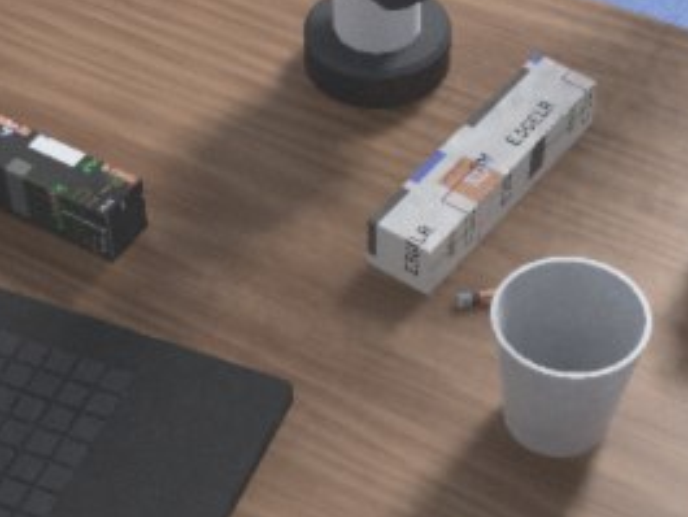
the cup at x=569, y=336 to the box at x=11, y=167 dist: 0.366 metres.
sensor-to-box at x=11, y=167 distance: 1.113 metres.
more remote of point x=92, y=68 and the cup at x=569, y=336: Point x=92, y=68.
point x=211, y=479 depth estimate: 0.988 metres.
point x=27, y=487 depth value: 0.983 metres.
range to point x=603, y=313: 1.007 metres.
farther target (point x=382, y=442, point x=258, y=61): Point x=258, y=61.
